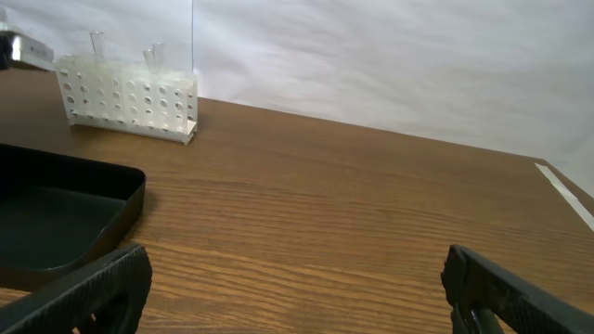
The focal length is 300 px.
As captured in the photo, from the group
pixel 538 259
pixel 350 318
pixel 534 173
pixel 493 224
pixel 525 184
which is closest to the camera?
pixel 350 318

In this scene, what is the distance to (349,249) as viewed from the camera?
1.111 ft

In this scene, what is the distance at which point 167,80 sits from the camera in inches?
16.71

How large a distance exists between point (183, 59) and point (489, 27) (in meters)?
0.554

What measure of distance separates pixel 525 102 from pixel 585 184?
0.924ft

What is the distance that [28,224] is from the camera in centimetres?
28.8

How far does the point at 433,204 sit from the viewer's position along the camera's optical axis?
0.441m

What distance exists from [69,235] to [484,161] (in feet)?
2.199

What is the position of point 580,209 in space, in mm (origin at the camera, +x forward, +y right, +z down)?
(511, 482, 66)

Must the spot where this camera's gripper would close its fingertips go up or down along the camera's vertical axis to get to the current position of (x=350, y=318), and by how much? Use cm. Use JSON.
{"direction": "down", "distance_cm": 10.1}

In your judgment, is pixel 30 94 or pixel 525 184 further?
pixel 525 184

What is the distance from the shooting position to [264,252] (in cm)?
31.2

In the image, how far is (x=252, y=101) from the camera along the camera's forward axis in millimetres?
619

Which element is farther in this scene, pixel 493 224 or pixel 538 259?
pixel 493 224

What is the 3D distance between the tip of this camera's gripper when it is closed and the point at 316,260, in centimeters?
22.7

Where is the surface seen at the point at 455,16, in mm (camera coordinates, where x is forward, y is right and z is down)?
(515, 272, -263)

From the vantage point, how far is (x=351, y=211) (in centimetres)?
39.5

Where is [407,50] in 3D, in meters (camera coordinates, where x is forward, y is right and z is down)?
(0.550, 0.204, -0.217)

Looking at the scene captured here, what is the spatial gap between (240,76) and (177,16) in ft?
0.487

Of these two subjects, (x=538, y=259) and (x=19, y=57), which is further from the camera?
(x=538, y=259)

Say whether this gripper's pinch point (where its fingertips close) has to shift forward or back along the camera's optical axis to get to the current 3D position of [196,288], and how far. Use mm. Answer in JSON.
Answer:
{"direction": "forward", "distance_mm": 167}

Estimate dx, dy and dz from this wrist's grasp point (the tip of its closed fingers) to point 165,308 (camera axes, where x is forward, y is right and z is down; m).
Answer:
(0.147, -0.106, 0.082)

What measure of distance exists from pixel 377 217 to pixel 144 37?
520mm

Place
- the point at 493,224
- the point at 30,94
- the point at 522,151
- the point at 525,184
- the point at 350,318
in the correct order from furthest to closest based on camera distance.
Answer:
the point at 522,151 > the point at 525,184 > the point at 30,94 > the point at 493,224 > the point at 350,318

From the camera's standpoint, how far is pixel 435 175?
0.515 m

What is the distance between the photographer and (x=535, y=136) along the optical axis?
2.067 ft

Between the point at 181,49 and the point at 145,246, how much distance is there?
41.4cm
